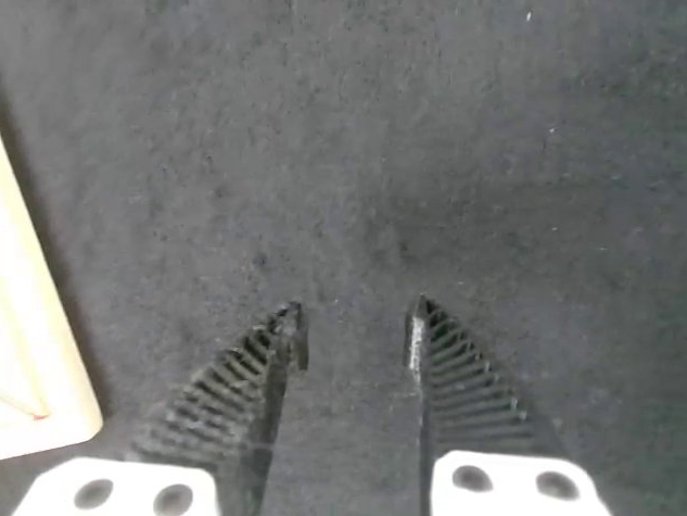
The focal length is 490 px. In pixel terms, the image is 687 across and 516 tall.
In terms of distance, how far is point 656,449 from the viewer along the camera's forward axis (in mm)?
160

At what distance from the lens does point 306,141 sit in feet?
0.461

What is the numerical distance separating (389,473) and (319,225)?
0.277 feet

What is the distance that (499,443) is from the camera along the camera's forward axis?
8.4cm

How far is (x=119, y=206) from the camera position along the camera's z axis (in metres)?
0.145

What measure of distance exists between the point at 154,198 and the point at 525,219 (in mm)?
109

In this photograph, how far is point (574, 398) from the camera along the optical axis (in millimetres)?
157

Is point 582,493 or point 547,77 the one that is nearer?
point 582,493

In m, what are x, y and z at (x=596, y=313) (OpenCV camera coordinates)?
(0.076, 0.017, 0.151)

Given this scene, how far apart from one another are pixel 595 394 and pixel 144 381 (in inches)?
5.58

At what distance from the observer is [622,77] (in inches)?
5.36

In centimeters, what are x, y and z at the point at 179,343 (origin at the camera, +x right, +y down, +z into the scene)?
(-5.1, 2.7, 15.4)

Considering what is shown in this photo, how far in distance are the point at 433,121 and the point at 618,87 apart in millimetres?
51

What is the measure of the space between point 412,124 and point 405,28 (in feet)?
0.083

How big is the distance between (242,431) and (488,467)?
1.62 inches

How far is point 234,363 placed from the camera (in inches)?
4.12

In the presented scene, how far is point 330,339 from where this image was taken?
0.153 meters

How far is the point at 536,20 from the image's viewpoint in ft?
0.438

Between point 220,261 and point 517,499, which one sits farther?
point 220,261

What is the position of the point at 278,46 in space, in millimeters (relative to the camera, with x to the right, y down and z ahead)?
(-18, -58, 135)
